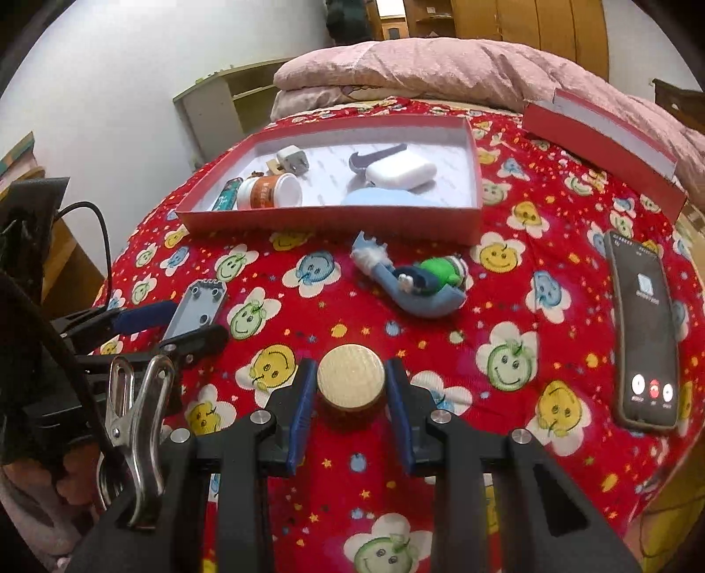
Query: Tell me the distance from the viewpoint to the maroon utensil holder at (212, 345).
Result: I'd need a view that shows the maroon utensil holder, and this one doesn't.
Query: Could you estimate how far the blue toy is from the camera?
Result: 136 millimetres.
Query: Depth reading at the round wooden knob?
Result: 115 millimetres.
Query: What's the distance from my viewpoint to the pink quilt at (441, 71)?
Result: 497 millimetres.
